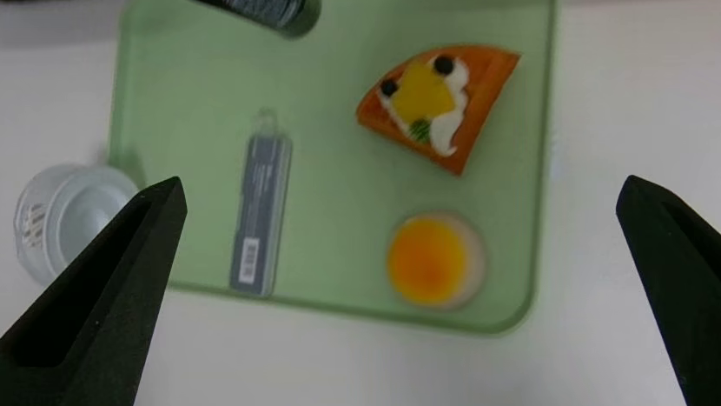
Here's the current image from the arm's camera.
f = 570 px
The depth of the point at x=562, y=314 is 366 mm.
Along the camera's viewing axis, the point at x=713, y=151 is 343 mm out.
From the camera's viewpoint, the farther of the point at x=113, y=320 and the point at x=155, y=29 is the point at x=155, y=29.
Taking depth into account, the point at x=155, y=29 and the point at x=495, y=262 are 367 mm apart.
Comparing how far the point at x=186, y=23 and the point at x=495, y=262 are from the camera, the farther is the point at x=186, y=23.
